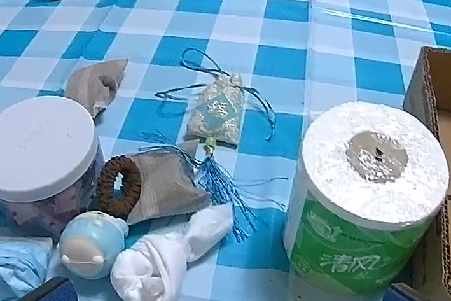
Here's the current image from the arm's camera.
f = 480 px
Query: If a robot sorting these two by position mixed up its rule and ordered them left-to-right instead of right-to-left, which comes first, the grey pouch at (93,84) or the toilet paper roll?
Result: the grey pouch
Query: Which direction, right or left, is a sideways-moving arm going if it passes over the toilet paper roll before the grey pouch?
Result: left
